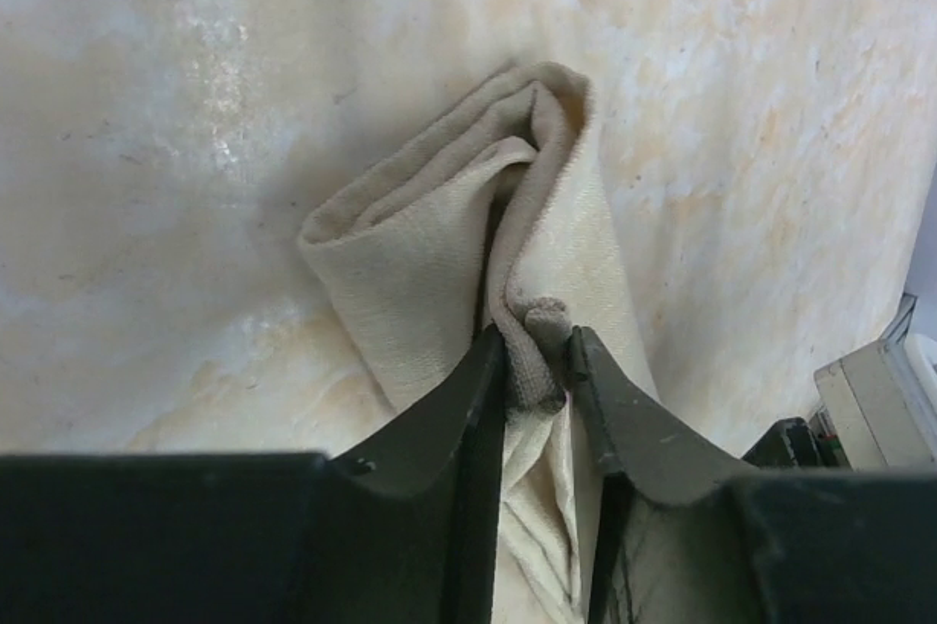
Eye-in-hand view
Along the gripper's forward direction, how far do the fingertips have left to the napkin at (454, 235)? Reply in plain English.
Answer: Around 1.9 centimeters forward.
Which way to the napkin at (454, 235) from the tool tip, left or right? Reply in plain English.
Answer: Going by the photo, left.
